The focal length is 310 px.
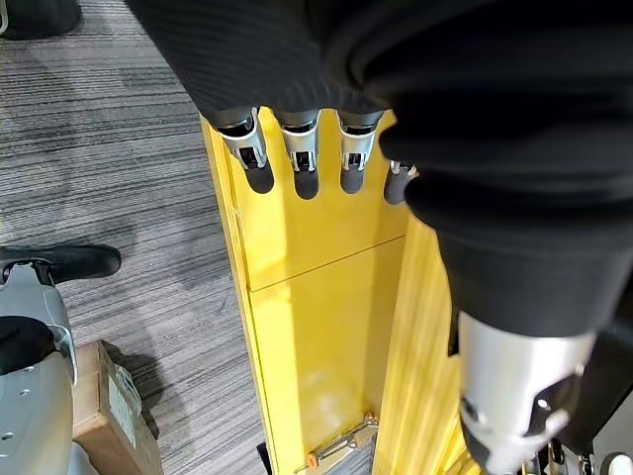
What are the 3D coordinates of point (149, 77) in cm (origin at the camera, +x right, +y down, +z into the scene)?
(-28.7, -29.4, 51.4)

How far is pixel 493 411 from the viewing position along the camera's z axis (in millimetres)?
72

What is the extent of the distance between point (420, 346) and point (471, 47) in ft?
0.51

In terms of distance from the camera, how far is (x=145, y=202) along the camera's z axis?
0.58 m

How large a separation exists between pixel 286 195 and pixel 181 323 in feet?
1.41

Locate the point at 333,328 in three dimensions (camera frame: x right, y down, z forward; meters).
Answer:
(0.022, 0.158, 0.672)

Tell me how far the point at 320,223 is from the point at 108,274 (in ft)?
1.35

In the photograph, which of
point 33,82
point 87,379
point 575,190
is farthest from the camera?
point 87,379

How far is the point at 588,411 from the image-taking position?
0.20m

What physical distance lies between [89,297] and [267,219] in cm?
40.2

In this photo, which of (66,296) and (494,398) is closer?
(494,398)

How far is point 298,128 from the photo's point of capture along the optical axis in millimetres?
149

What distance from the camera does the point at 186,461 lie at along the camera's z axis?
2.890ft

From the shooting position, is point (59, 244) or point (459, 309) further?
point (59, 244)

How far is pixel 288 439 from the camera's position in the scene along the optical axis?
77.7cm

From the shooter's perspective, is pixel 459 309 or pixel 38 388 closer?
pixel 459 309

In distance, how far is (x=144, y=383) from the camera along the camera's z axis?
2.355 ft

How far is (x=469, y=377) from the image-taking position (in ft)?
0.24

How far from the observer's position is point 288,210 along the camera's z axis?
488 mm

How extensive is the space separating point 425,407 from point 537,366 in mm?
157

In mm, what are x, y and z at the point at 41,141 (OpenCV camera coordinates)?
(-438, -178, 479)

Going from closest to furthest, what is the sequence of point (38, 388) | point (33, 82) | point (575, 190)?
1. point (575, 190)
2. point (38, 388)
3. point (33, 82)

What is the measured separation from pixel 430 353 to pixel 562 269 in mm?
132
